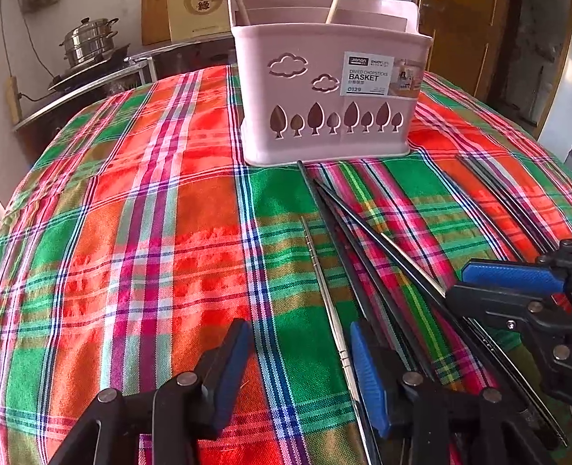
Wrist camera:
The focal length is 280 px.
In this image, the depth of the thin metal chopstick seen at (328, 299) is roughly 0.132 metres.
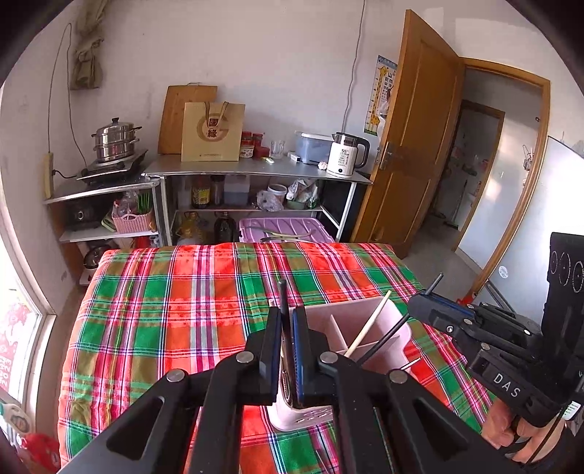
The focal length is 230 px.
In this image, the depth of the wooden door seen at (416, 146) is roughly 1.177 metres.
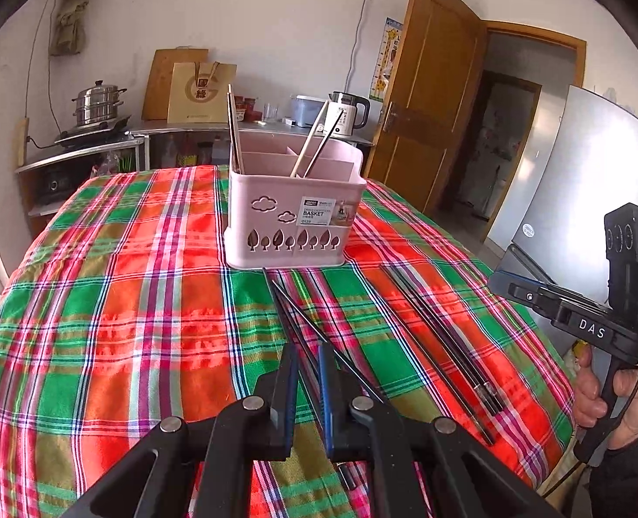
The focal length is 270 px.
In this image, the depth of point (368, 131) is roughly 1.587 metres.
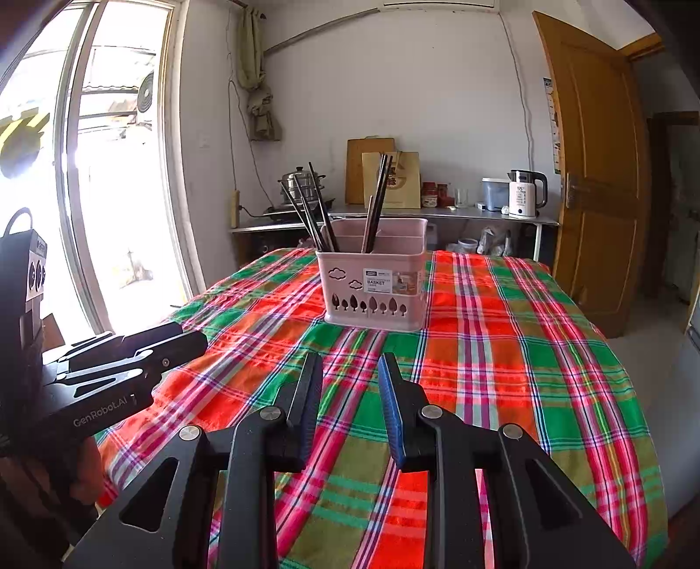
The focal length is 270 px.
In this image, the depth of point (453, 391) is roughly 0.252 metres.
